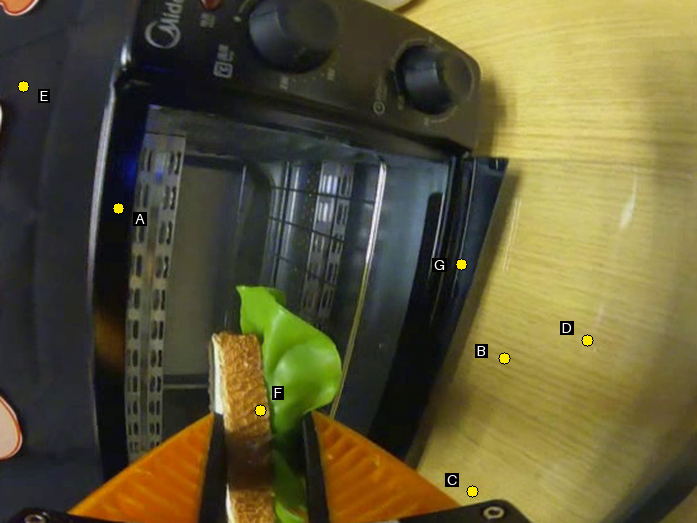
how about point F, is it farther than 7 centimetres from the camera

Yes

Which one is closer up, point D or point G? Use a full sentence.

Between point G and point D, the nearer to the camera turns out to be point D.

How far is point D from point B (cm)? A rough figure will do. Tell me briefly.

Straight-line distance, point D to point B: 5 centimetres.

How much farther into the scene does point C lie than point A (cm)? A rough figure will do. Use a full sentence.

Along the depth axis, point C lies beyond point A by 8 centimetres.

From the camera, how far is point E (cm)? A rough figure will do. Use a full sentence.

In this image, the depth of point E is roughly 40 centimetres.

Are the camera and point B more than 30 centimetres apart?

No

